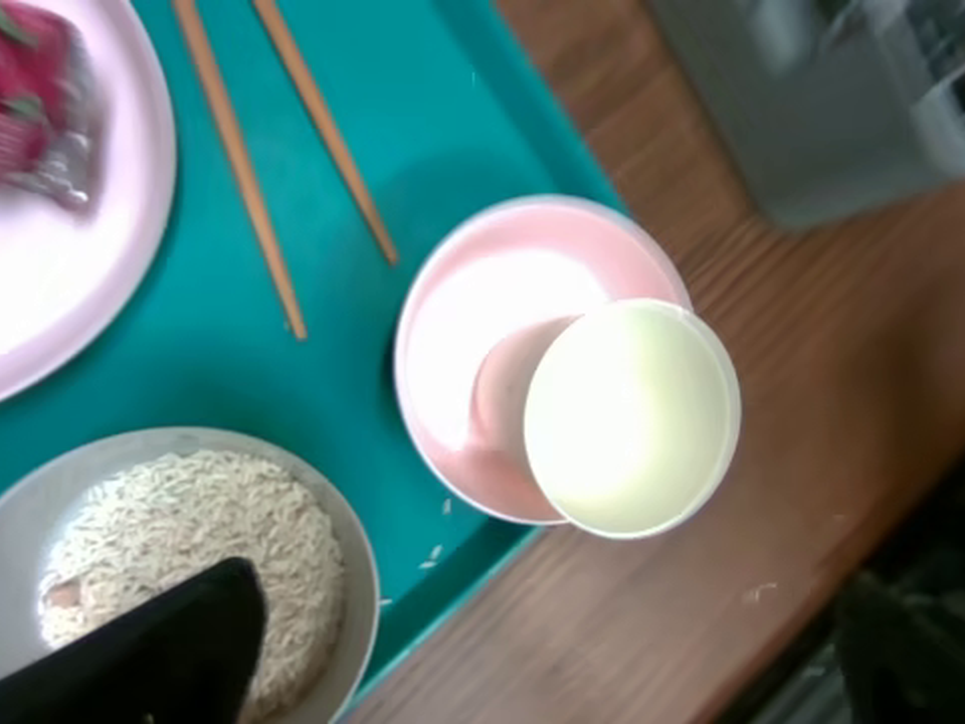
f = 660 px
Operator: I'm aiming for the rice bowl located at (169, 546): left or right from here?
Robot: left
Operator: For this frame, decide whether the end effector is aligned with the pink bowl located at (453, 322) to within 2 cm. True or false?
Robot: false
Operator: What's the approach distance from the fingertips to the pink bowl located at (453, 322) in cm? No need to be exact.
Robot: 15 cm
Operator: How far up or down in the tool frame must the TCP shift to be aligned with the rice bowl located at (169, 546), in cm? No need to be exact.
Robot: 8 cm down
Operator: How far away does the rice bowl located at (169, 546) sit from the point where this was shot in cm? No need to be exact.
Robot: 23 cm
